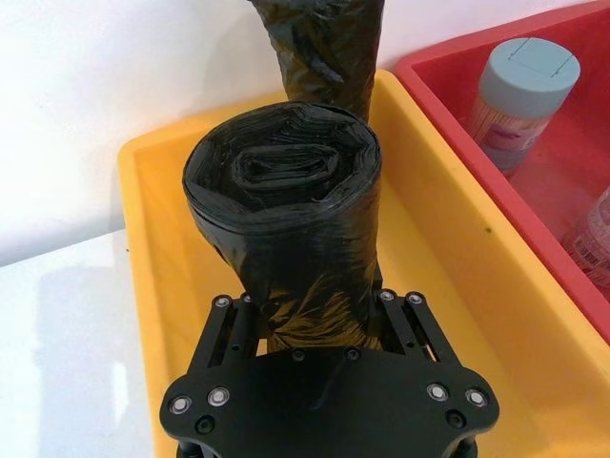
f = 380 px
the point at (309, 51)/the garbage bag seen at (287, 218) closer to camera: garbage bag seen at (287, 218)
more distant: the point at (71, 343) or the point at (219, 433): point at (71, 343)
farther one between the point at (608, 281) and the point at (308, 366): point at (608, 281)
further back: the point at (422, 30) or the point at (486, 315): point at (422, 30)
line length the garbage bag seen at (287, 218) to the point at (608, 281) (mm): 235
